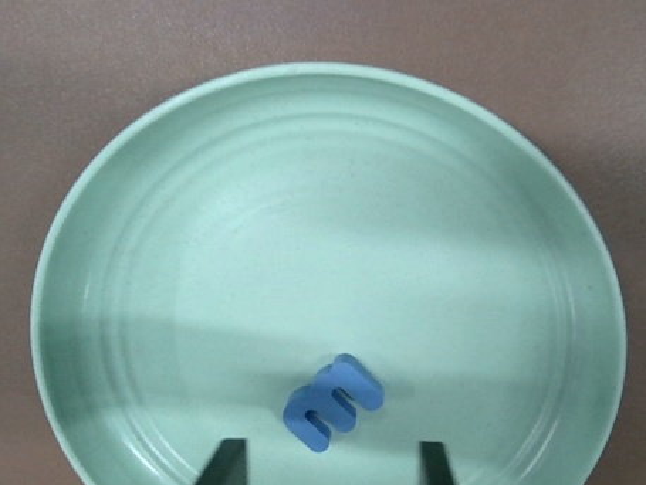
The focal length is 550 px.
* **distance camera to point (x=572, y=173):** 19 cm
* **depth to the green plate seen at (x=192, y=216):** 20 cm
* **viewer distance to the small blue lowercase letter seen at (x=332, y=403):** 20 cm
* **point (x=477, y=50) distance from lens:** 18 cm
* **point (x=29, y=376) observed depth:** 23 cm
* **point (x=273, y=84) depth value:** 17 cm
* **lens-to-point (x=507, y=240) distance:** 18 cm
